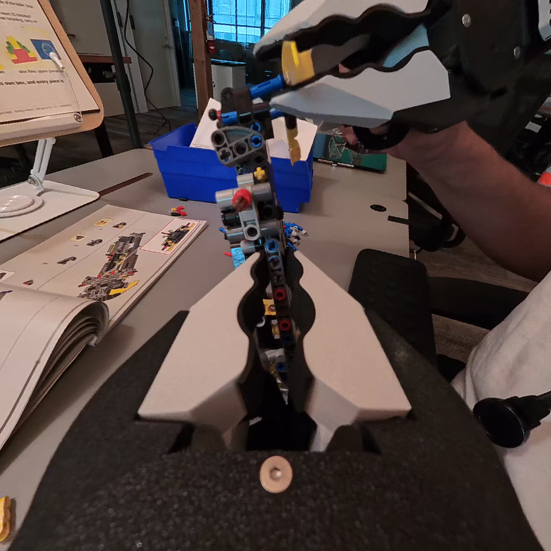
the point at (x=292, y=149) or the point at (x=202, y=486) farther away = the point at (x=292, y=149)
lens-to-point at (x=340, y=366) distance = 74 millimetres
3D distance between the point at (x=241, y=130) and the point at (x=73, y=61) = 528 millimetres
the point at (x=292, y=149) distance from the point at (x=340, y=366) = 145 millimetres
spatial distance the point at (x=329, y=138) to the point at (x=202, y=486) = 1014 millimetres
